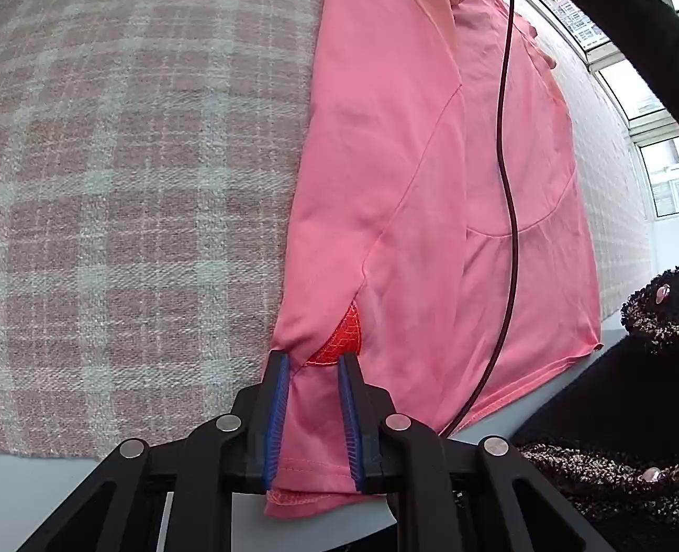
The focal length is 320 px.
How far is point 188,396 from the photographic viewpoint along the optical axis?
97mm

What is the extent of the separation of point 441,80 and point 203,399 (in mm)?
210

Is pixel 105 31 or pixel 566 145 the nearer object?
pixel 105 31

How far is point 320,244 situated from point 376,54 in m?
0.116

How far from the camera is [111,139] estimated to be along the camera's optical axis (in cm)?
8.8

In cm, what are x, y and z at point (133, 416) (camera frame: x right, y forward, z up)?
(-6.9, 8.6, -4.9)

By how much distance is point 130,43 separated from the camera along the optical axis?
0.295 ft

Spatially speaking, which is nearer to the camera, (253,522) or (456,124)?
(253,522)

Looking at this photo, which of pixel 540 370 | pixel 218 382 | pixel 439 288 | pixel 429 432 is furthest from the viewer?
pixel 540 370

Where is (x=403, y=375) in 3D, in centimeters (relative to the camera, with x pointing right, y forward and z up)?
(2.9, 13.8, -4.4)

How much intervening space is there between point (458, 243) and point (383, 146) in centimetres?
6.2

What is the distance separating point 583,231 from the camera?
268 mm

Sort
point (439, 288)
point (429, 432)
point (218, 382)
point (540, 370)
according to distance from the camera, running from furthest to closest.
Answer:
point (540, 370) > point (439, 288) > point (218, 382) > point (429, 432)

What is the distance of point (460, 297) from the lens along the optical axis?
160 millimetres

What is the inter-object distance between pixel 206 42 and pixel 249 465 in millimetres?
158

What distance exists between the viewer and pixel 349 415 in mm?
86

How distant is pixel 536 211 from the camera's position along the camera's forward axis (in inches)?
8.23

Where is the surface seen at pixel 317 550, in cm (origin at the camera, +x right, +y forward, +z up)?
(-0.7, 11.5, -13.3)

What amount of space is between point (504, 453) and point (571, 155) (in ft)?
1.142

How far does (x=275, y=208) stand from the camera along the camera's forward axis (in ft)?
0.392

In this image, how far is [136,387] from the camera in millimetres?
88

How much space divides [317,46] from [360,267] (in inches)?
4.48

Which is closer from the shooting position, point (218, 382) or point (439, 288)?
point (218, 382)
